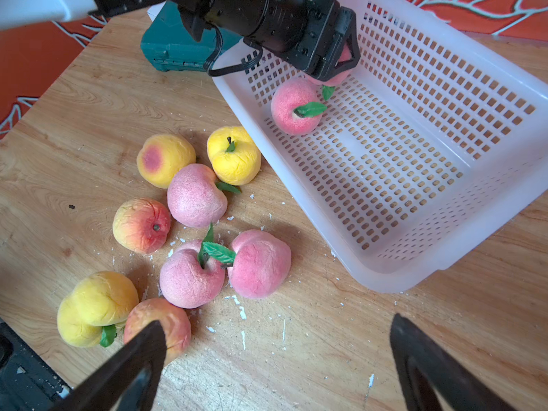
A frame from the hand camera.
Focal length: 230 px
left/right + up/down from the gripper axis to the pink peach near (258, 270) Go 2.2 cm to the left and 8.4 cm down.
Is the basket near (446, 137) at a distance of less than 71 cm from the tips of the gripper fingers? yes
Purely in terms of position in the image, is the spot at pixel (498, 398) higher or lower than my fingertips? In the image, the spot at pixel (498, 398) appears lower than the fingertips.
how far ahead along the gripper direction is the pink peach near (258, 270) Around 12.5 cm to go.
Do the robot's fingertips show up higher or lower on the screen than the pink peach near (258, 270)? The robot's fingertips are lower in the photo.
